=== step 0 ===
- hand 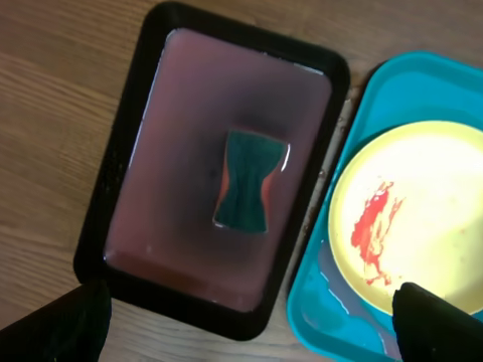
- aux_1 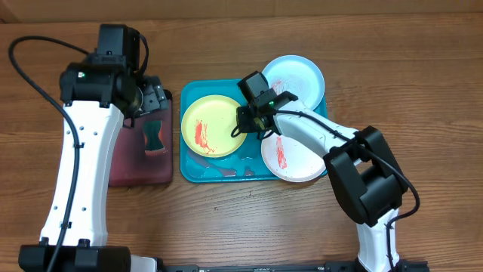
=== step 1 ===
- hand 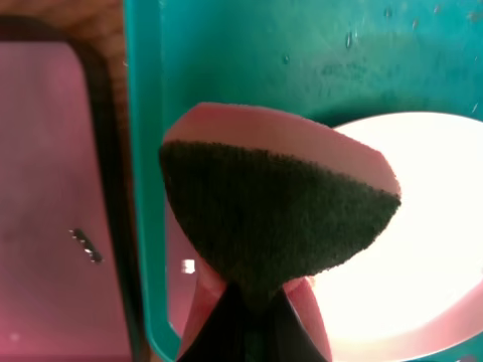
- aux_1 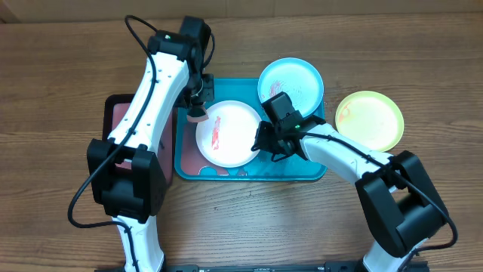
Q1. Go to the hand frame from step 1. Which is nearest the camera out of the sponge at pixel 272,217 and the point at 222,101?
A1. The sponge at pixel 272,217 is closer to the camera.

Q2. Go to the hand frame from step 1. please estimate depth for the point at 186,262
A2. About 23 cm from the camera.

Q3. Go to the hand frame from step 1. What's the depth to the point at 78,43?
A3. Somewhere near 19 cm.

